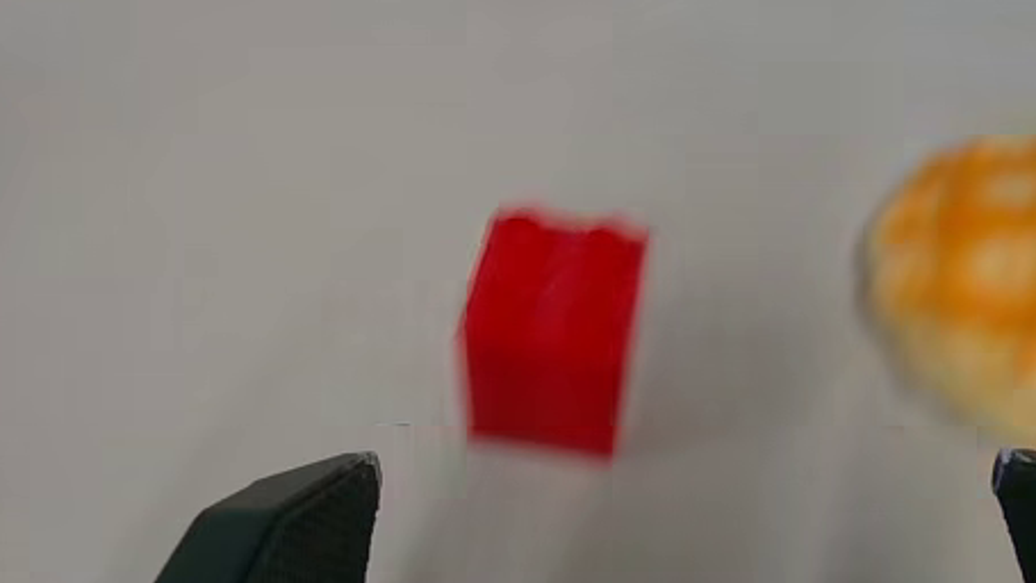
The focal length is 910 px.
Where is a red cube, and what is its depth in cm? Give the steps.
Pixel: (554, 288)
Opposite edges: (529, 443), (563, 220)
Apparent size = sqrt((563 - 529)**2 + (443 - 220)**2) = 226 px
Actual size ~ 4.6 cm
Depth = focal length * actual size / apparent size = 910 * 4.6 / 226 = 18.5 cm
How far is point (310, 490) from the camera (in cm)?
8.4
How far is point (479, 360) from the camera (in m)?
0.170
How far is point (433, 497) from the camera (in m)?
0.183
